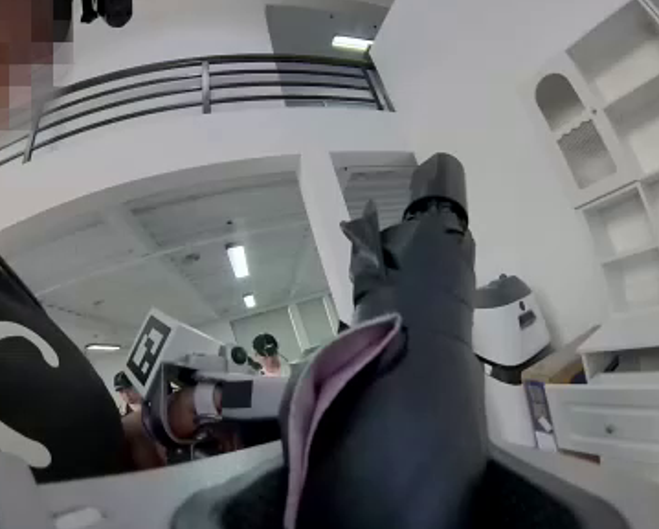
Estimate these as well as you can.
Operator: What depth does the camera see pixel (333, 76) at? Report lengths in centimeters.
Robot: 275.4 cm
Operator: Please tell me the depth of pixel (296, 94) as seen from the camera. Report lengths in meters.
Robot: 2.577 m
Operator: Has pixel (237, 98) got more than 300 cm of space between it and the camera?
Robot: no
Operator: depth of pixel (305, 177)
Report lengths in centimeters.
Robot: 206.6 cm
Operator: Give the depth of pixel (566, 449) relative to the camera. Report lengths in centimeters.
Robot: 51.7 cm
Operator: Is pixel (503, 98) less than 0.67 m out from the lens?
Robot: no
